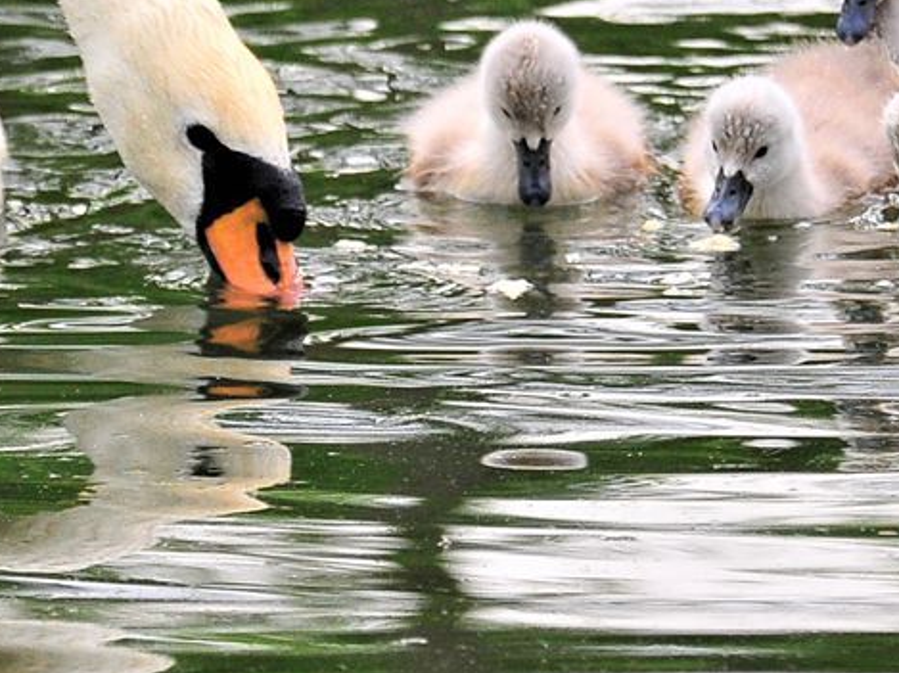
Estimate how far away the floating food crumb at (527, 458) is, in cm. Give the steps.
Edge pixels: (480, 459), (587, 459)
True size ≈ 21.3 cm
Apparent size = 587 − 480 = 107 px
Focal length ≈ 6560 px
Depth = focal length × true size / apparent size = 6560 × 21.3 / 107 = 1305.9 cm
